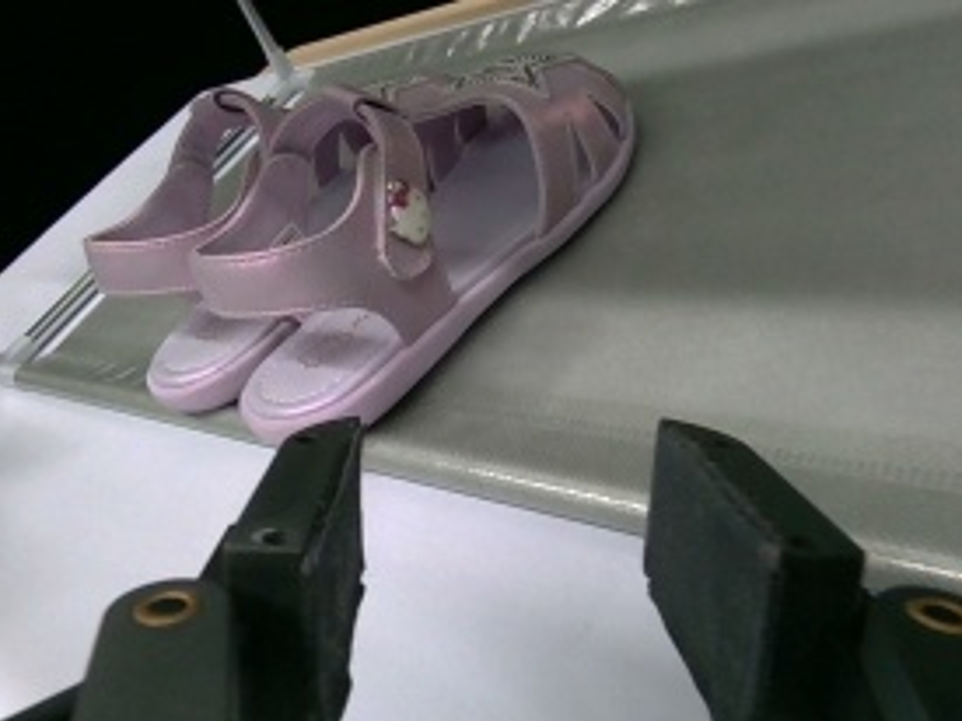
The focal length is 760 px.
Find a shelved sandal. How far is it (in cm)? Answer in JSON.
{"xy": [386, 271], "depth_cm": 19.1}
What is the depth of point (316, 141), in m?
0.234
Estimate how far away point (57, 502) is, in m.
0.287
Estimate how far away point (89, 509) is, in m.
0.274
